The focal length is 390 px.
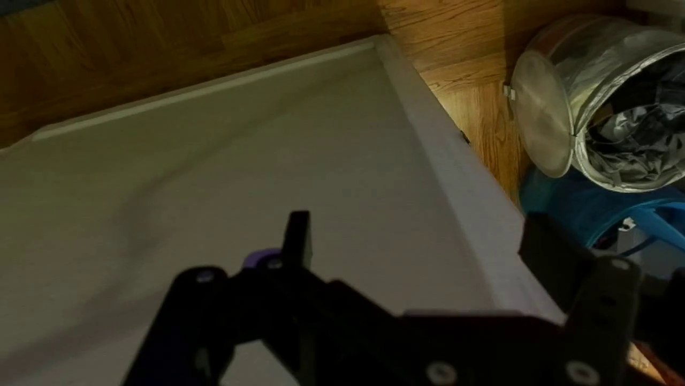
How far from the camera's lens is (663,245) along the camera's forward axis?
1620 mm

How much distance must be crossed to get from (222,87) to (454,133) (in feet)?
3.46

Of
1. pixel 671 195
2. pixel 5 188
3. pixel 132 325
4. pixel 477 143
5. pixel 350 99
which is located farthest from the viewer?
pixel 477 143

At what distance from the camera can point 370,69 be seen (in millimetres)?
1129

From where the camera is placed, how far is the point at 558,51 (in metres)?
1.29

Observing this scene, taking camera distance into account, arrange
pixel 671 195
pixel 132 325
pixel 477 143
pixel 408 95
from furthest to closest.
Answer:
1. pixel 477 143
2. pixel 671 195
3. pixel 408 95
4. pixel 132 325

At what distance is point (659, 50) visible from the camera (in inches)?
42.78

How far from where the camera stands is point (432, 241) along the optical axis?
0.42 metres

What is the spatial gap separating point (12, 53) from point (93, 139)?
0.73 meters

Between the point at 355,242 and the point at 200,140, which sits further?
the point at 200,140

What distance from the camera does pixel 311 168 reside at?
2.174 ft

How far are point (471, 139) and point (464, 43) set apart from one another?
41.8cm

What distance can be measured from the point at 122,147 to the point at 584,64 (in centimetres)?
137.1

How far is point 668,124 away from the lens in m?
1.21

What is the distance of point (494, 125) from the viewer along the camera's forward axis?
5.644 ft

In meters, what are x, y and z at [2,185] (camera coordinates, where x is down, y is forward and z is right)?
(-0.024, 1.053, -0.917)

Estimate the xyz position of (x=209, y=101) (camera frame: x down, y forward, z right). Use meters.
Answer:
(-0.311, 1.303, -0.451)

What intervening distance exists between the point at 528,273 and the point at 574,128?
1020 mm

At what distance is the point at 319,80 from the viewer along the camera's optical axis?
45.81 inches

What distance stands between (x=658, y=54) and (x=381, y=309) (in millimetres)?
1370

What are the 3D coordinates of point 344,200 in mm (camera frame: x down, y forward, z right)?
(8, 546, -2)

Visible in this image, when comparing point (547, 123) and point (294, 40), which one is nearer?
point (547, 123)

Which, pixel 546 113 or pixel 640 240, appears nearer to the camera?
pixel 546 113
